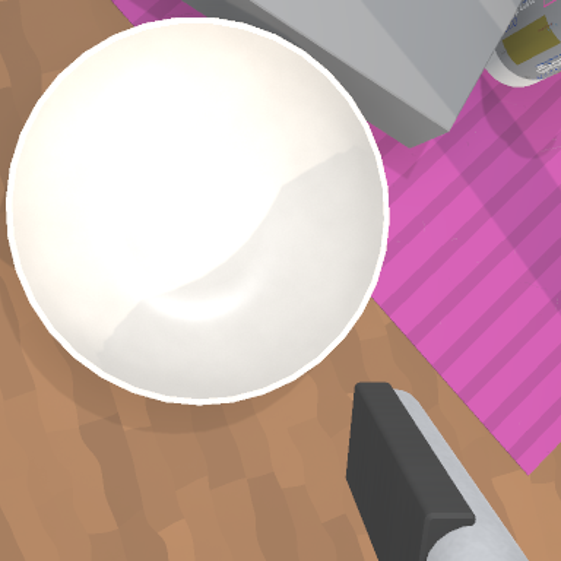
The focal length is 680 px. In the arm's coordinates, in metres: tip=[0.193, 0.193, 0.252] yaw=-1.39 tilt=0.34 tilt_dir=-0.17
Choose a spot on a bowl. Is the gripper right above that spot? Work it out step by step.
Bowl: at (197, 211)
Where the gripper would land: (105, 336)
Error right in the picture ≈ 0.051 m
Error up in the picture ≈ 0.068 m
Picture right, in the arm's axes = (cos(yaw), sin(yaw)) = (cos(-1.39), sin(-1.39)) = (0.180, -0.984)
Picture up, in the arm's axes = (-sin(yaw), cos(yaw)) = (0.984, 0.180)
Move = error right × picture right + error up × picture up = 0.051 × (0.180, -0.984) + 0.068 × (0.984, 0.180) = (0.076, -0.038) m
Target = tip + move = (0.193, 0.193) + (0.076, -0.038) = (0.269, 0.155) m
Length of the move = √(0.076² + (-0.038)²) = 0.085 m
Lined up (within 0.02 m)? 0.085 ≥ 0.02, so no
